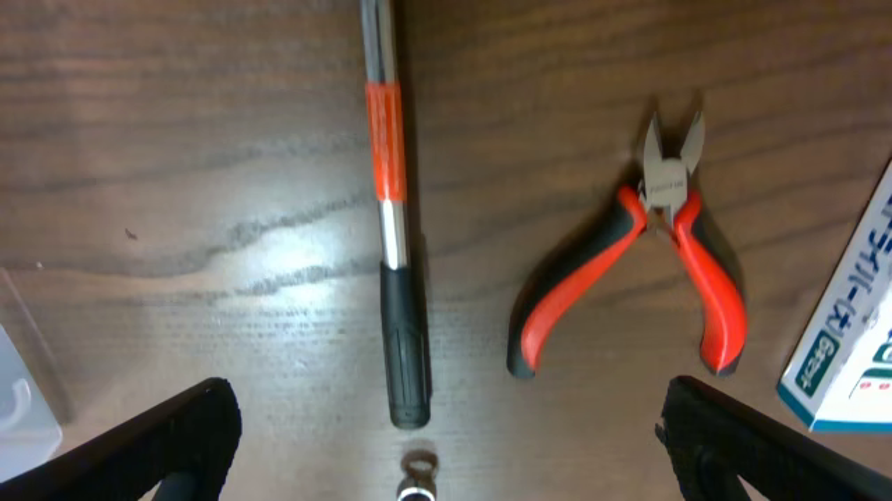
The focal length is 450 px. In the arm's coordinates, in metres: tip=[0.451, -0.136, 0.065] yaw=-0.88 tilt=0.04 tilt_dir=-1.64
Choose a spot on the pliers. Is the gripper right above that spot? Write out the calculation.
Pliers: at (664, 195)
Spot straight below the gripper: (436, 253)
Error right in the picture ~ 0.071 m
Error up in the picture ~ 0.026 m
Picture right, in the arm's axes = (cos(yaw), sin(yaw)) = (cos(-0.88), sin(-0.88)) = (0.637, -0.771)
Picture up, in the arm's axes = (-sin(yaw), cos(yaw)) = (0.771, 0.637)
Move = error right * picture right + error up * picture up = 0.071 * (0.637, -0.771) + 0.026 * (0.771, 0.637) = (0.065, -0.038) m
Goal = tip + move = (0.451, -0.136) + (0.065, -0.038) = (0.516, -0.174) m
Length of the move = sqrt(0.065**2 + (-0.038)**2) = 0.075 m
Lined up (within 0.02 m)? 0.075 >= 0.02, so no
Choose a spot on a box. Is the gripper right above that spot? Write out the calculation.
Box: at (834, 388)
Spot straight below the gripper: (436, 253)
Error right in the picture ~ 0.146 m
Error up in the picture ~ -0.045 m
Picture right, in the arm's axes = (cos(yaw), sin(yaw)) = (cos(-0.88), sin(-0.88)) = (0.637, -0.771)
Picture up, in the arm's axes = (-sin(yaw), cos(yaw)) = (0.771, 0.637)
Move = error right * picture right + error up * picture up = 0.146 * (0.637, -0.771) + (-0.045) * (0.771, 0.637) = (0.058, -0.141) m
Goal = tip + move = (0.451, -0.136) + (0.058, -0.141) = (0.509, -0.277) m
Length of the move = sqrt(0.058**2 + (-0.141)**2) = 0.152 m
Lined up (within 0.02 m)? 0.152 >= 0.02, so no
